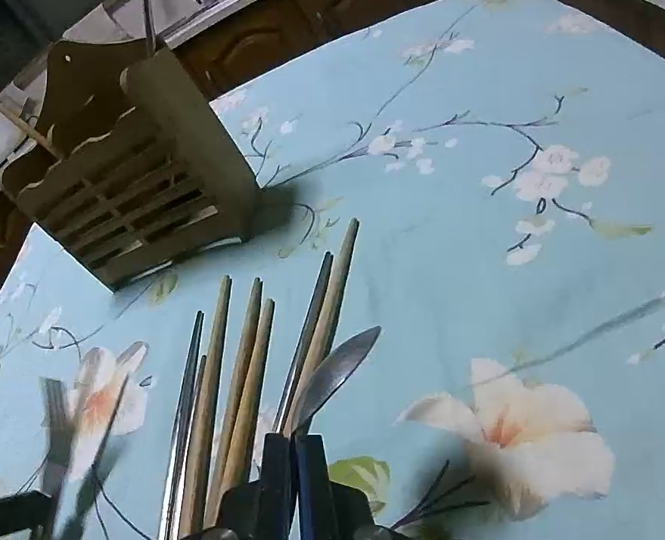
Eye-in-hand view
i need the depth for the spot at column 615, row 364 14.7 cm
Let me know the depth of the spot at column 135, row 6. 151.3 cm
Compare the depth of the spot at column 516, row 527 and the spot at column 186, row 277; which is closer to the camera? The spot at column 516, row 527
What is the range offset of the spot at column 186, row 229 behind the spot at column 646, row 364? 17.0 cm
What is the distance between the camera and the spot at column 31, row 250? 57.4 cm
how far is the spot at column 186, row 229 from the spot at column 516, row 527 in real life 26.9 cm
